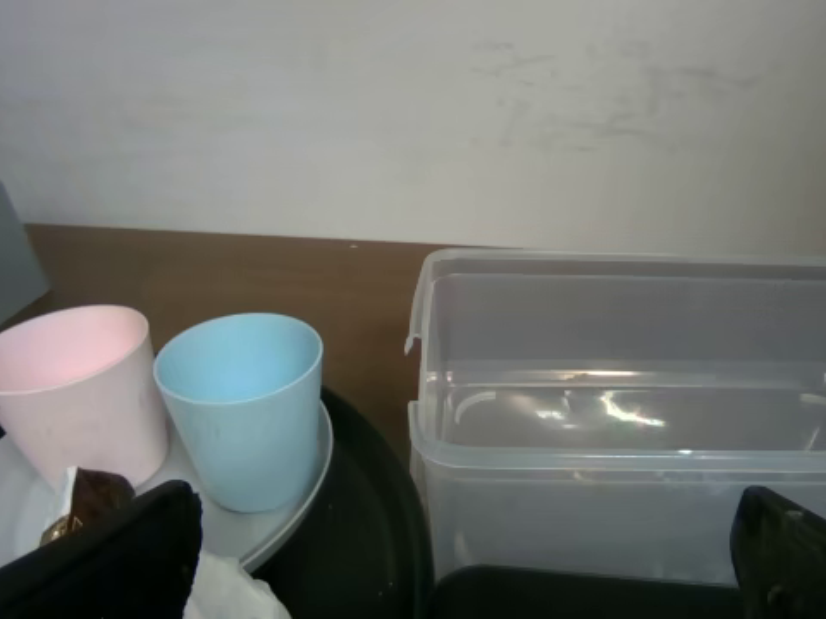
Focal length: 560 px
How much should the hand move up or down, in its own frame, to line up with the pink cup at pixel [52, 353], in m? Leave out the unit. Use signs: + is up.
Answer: -0.068
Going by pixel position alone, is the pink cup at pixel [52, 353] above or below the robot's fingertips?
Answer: above
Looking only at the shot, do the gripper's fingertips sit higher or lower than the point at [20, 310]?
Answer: lower
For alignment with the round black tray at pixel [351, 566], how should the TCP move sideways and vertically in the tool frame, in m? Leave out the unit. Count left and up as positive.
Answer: [+0.054, -0.154]
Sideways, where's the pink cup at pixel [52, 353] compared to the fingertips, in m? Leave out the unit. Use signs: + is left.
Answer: +0.212
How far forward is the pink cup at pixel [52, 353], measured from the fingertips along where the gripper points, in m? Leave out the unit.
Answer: 0.176
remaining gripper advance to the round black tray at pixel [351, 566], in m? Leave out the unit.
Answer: 0.120
